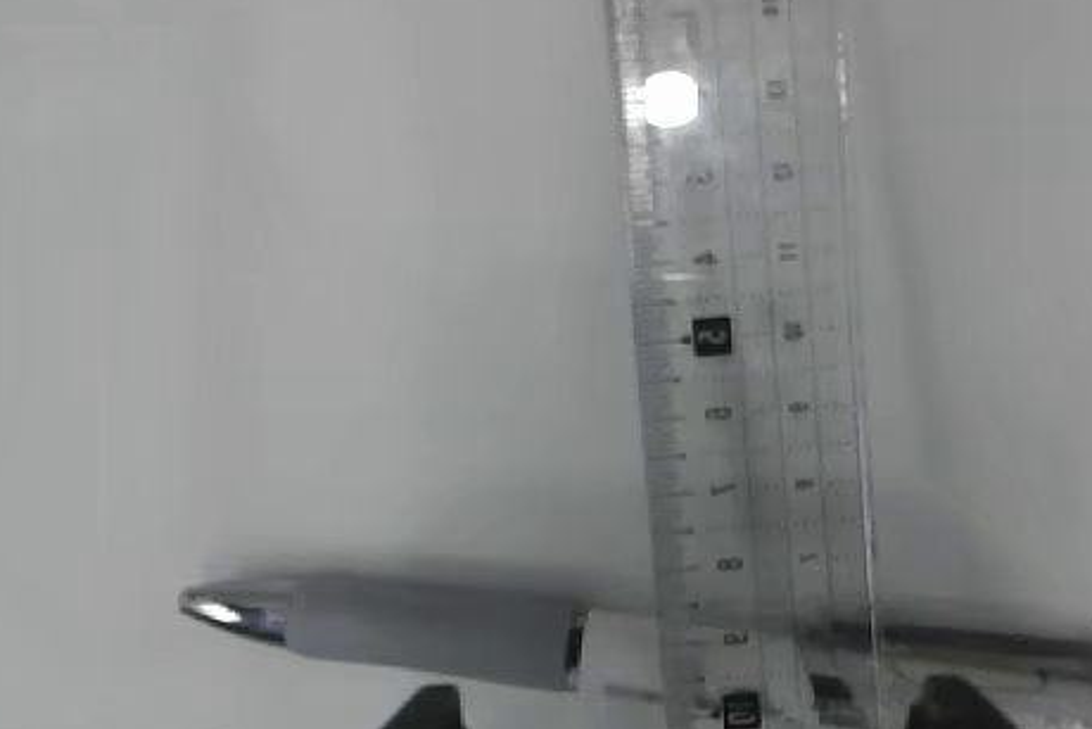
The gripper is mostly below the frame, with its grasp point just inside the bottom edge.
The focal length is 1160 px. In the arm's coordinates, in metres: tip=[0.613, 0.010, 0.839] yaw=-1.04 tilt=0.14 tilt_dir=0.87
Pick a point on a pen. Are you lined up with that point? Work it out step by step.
Pen: at (637, 651)
Where the gripper would land: (687, 576)
Gap right in the image ≈ -0.007 m
Gap up in the image ≈ -0.011 m
Image right, in the arm's axes = (cos(yaw), sin(yaw)) = (cos(-1.04), sin(-1.04)) = (0.506, -0.862)
Image up, in the arm's axes = (-sin(yaw), cos(yaw)) = (0.862, 0.506)
Move = gap right × image right + gap up × image up = -0.007 × (0.506, -0.862) + (-0.011) × (0.862, 0.506) = (-0.013, 0.000) m
New position = tip + move = (0.613, 0.010) + (-0.013, 0.000) = (0.600, 0.010) m
Length of the move = √((-0.013)² + 0.000²) = 0.013 m
Lined up (within 0.02 m)? 0.013 < 0.02, so yes
